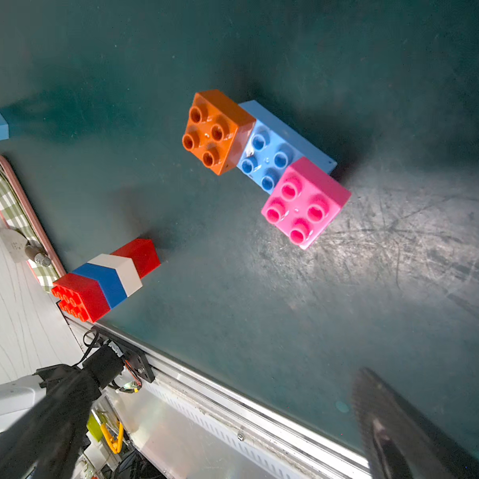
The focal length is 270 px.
(1) Put a dot at the midpoint of the pink square brick at (308, 198) and the orange square brick at (220, 125): is the pink square brick at (308, 198) to the dot's right or left?
Solution: right
(2) Suppose a hand presses on the camera-view left side of the pink square brick at (308, 198) and shoves it sideways; will the pink square brick at (308, 198) go toward the gripper or away from the gripper?
Solution: away from the gripper
(3) Turn the image a quarter turn anticlockwise: which of the pink square brick at (308, 198) or the orange square brick at (220, 125) is then nearer the left-hand edge?
Solution: the orange square brick
(4) If the photo were a map with north at the top, would the orange square brick at (220, 125) be south of the pink square brick at (308, 198)?
Solution: no
